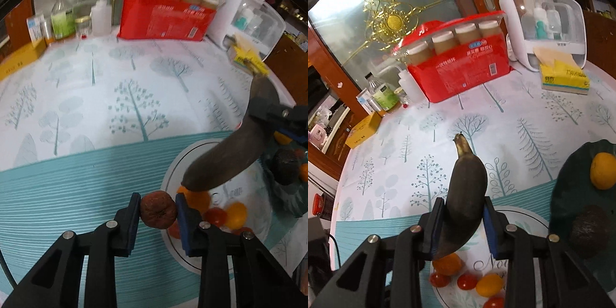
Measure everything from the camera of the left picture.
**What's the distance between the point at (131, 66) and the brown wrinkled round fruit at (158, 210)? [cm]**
27.2cm

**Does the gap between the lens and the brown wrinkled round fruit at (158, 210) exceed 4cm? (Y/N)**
Y

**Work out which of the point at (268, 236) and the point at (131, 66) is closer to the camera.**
Looks like the point at (268, 236).

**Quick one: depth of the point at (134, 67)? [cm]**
Its depth is about 25.4cm.

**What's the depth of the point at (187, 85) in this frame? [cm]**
About 25.1cm from the camera.

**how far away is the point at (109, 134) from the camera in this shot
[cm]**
Around 18.7cm.

